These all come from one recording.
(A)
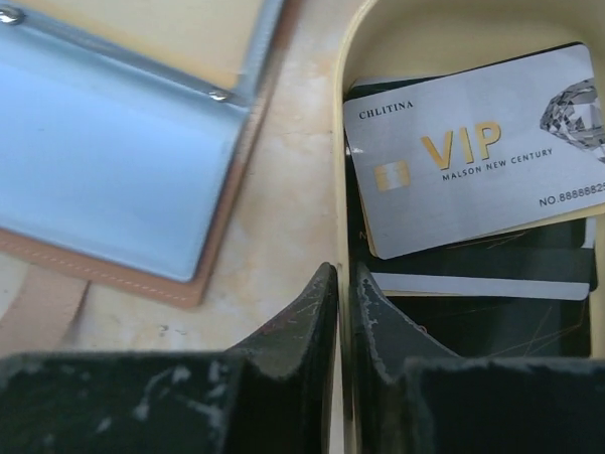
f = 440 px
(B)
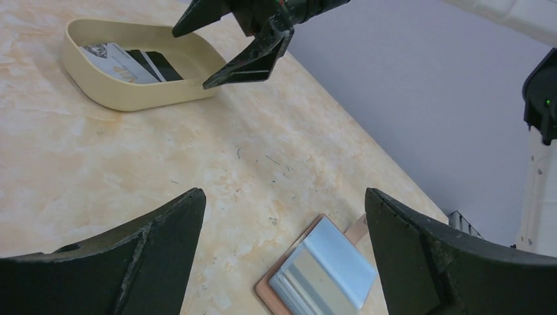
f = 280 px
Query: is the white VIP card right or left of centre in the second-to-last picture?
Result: Right
